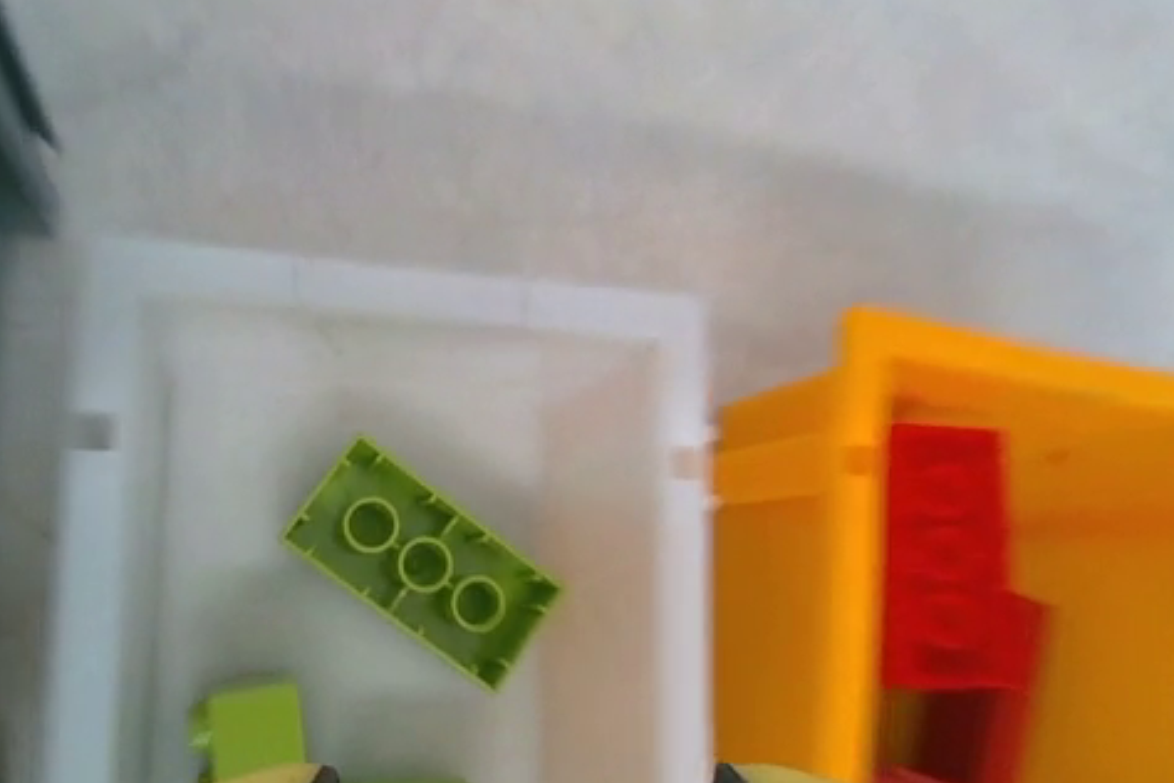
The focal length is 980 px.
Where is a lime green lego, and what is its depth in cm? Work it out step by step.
Location: (372, 526)
Edge pixels: (320, 487), (526, 641)
Size in the image = sqrt((526 - 320)^2 + (641 - 487)^2) = 257 px
True size: about 6.3 cm
Distance from the camera = focal length * true size / size in the image = 980 * 6.3 / 257 = 24.0 cm
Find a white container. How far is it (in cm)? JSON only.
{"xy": [229, 370], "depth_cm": 24.6}
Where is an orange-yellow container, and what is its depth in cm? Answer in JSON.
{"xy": [1125, 457], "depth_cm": 25.7}
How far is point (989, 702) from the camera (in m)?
0.266
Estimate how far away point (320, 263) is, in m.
0.182
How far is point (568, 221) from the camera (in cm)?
28.2
